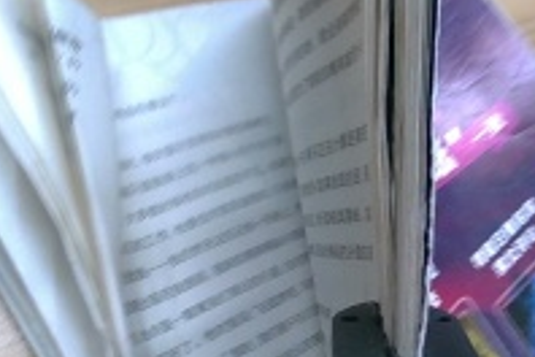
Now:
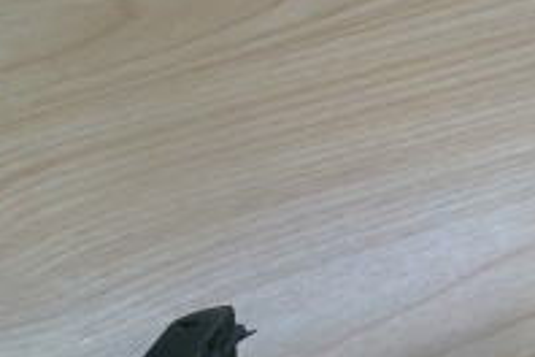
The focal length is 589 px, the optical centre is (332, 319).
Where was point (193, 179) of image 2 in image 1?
out of view
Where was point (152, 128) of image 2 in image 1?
out of view
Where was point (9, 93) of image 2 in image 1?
out of view
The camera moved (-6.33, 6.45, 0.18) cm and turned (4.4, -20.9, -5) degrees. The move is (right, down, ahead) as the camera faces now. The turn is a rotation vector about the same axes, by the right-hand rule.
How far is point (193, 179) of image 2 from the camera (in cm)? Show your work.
Match in image 1: out of view, so can't triangulate
Depth ≈ 13.2 cm
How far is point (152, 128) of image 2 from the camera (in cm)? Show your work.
Match in image 1: out of view, so can't triangulate
Depth ≈ 13.6 cm
